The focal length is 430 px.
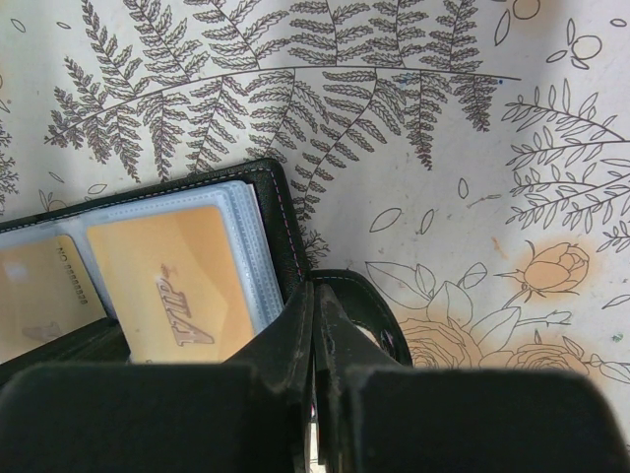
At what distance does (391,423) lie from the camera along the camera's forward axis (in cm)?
3.1

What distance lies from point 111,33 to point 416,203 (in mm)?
116

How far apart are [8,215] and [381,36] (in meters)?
0.16

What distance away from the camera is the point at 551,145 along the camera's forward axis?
0.12m

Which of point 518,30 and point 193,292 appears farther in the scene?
point 193,292

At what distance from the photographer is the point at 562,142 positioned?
0.12 metres

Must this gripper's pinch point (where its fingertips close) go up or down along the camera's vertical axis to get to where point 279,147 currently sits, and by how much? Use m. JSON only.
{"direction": "up", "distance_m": 0.049}

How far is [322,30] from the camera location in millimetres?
127

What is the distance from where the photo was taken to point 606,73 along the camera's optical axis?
115 millimetres

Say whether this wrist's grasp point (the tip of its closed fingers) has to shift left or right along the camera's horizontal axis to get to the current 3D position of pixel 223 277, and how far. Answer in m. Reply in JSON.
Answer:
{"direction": "left", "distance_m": 0.031}

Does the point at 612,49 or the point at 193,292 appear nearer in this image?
the point at 612,49

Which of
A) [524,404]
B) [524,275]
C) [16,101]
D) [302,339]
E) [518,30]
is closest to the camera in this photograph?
[524,404]

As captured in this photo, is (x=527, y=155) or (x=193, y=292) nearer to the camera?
(x=527, y=155)

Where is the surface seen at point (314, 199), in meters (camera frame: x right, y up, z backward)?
(0.000, 0.012, -0.144)

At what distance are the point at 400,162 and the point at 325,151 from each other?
2.4cm

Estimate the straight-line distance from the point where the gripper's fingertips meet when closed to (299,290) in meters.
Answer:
0.01

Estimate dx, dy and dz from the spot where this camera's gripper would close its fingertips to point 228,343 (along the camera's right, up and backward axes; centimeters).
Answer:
(-3.2, -1.9, -0.8)

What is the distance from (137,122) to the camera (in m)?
0.15

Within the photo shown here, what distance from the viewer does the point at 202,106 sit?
0.14m

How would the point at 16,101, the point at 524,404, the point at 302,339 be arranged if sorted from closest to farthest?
the point at 524,404
the point at 302,339
the point at 16,101

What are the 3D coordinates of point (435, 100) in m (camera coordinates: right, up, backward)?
(0.036, 0.040, -0.126)

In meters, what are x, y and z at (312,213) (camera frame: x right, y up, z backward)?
(-0.001, 0.008, -0.146)

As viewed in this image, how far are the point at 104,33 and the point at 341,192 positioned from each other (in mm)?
95

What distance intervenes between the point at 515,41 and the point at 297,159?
0.07 m

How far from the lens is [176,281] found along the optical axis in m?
0.15

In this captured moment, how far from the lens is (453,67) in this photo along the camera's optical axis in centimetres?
12.3

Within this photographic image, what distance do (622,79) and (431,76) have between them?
0.166 ft
